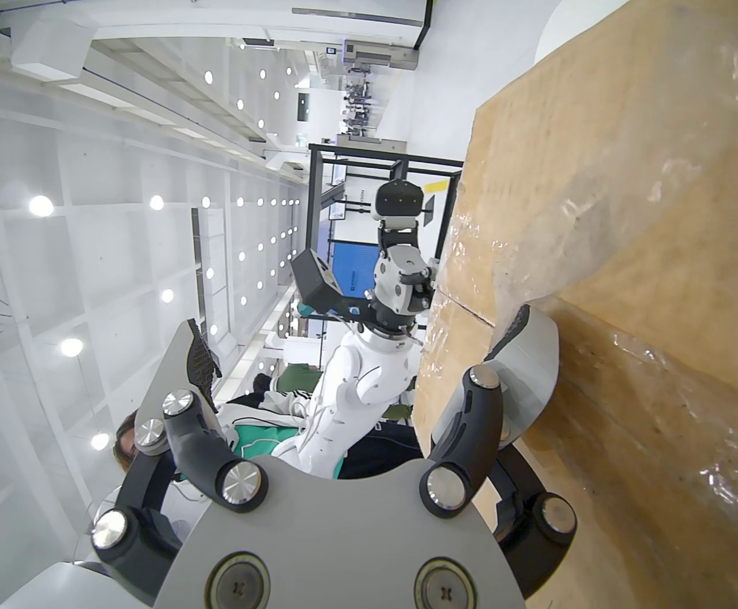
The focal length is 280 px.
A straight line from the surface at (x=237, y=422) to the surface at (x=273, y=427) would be 12cm long.
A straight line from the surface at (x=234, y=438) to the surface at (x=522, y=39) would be 243cm long.
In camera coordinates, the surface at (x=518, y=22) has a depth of 141cm.
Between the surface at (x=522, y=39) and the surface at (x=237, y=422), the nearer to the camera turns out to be the surface at (x=237, y=422).
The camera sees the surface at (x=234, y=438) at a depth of 93cm.
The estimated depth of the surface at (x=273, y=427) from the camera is 97cm.
